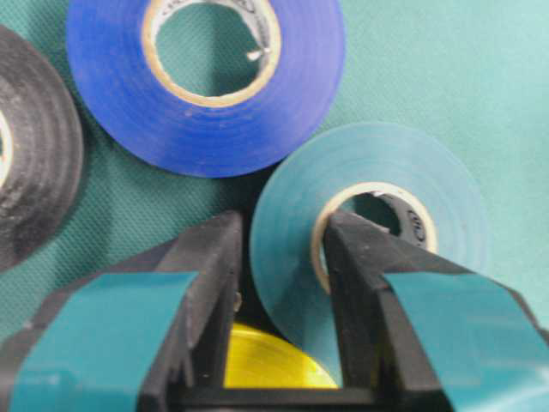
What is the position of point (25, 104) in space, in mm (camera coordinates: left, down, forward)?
(61, -25, 138)

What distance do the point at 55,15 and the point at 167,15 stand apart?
0.031 meters

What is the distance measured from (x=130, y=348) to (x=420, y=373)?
0.040 m

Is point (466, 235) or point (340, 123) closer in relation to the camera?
point (466, 235)

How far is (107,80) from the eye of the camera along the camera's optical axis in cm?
14.2

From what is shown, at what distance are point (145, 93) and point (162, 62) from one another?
21 millimetres

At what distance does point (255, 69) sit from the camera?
6.53 inches

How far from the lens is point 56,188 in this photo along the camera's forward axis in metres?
0.140

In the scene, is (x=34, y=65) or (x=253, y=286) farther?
(x=253, y=286)

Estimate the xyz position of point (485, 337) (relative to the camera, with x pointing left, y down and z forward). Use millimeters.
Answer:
(-31, 19, 77)

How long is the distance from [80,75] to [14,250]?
0.157ft

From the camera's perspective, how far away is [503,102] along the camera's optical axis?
0.183 m

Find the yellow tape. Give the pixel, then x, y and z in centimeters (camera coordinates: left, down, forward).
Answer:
[270, 360], at (-0.1, 4.5, 15.4)

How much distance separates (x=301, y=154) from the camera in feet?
0.475

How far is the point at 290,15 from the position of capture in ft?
0.493

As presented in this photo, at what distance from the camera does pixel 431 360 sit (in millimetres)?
73

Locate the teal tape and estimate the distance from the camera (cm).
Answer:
[411, 184], 14.6 cm

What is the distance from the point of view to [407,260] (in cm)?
11.0

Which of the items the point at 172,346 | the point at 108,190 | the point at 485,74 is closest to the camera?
the point at 172,346
